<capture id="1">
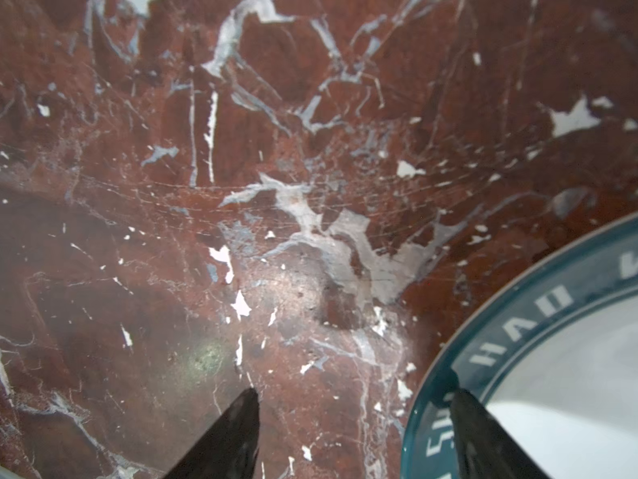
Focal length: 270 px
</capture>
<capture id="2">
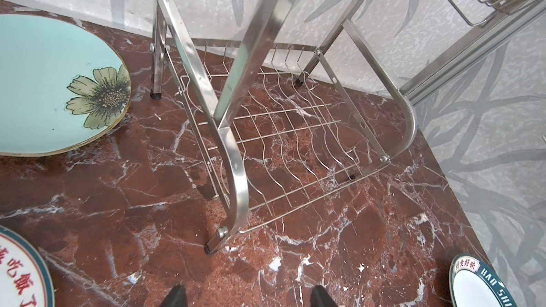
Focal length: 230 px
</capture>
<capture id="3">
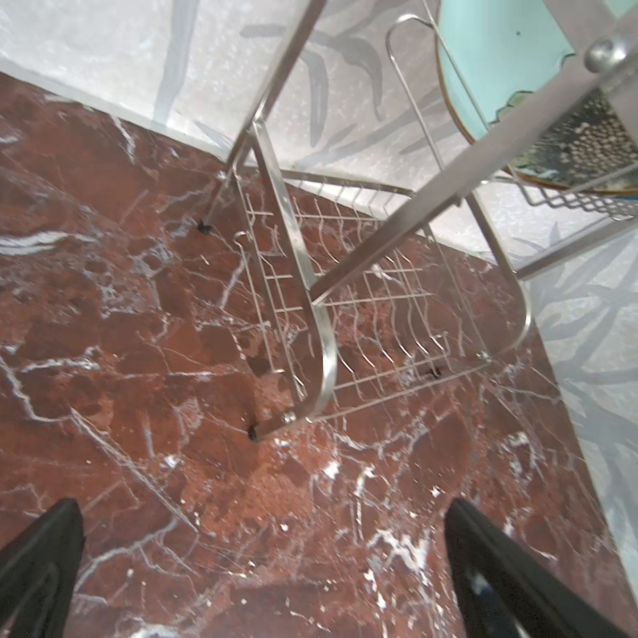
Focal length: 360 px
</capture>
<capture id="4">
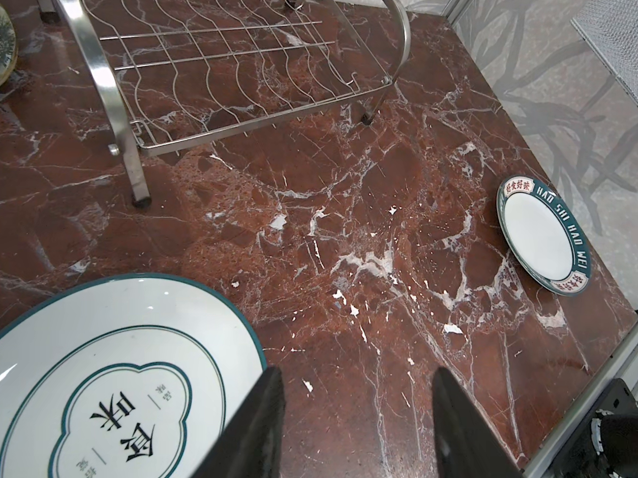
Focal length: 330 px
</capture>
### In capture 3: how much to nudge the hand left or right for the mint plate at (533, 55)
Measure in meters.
Close to 0.148 meters right.

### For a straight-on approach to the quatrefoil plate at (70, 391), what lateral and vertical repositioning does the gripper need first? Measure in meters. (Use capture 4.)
About 0.209 meters left and 0.135 meters down.

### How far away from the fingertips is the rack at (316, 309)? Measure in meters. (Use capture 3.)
Around 0.175 meters to the rack at (316, 309).

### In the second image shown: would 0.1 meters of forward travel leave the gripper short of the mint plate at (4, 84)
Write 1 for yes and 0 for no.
1

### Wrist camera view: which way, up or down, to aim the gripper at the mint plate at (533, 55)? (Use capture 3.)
Should be up.

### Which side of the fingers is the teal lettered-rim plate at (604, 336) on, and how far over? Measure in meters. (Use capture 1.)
About 0.079 meters right.

